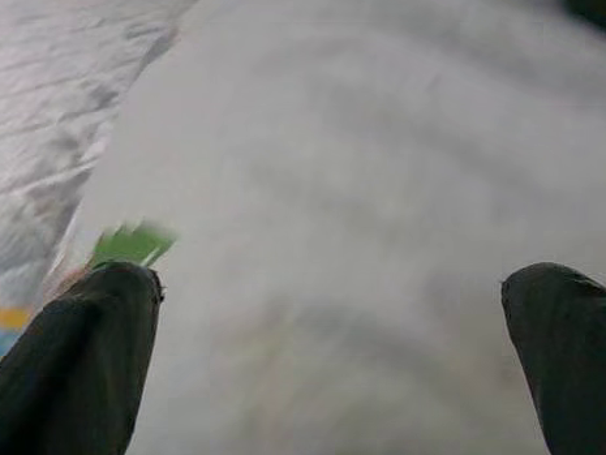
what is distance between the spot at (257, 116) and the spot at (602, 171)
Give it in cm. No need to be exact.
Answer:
Approximately 12 cm.
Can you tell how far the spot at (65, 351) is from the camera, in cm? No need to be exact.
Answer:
It's about 7 cm away.
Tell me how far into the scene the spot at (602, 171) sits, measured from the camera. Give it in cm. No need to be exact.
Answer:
It's about 14 cm away.
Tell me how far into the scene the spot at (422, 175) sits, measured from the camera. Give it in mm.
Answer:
I'd estimate 158 mm.
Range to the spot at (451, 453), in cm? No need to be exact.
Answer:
Roughly 11 cm from the viewpoint.
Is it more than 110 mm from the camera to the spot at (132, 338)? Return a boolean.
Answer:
False
